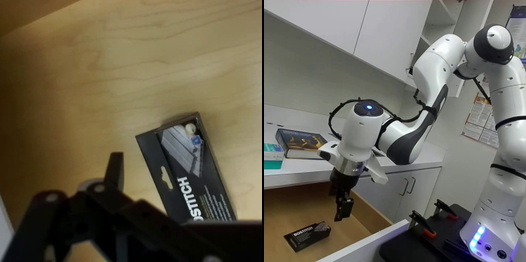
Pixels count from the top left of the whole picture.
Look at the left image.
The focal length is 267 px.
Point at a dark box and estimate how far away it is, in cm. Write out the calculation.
Pixel: (185, 171)
Edges: (156, 187), (217, 165)
Size in pixels = sqrt((217 - 156)^2 + (187 - 165)^2) = 65 px
True size: about 6.9 cm
Depth = focal length * true size / size in pixels = 267 * 6.9 / 65 = 28.3 cm
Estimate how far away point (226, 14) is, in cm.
23.4
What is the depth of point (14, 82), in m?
0.31
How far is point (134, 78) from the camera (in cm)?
26.9
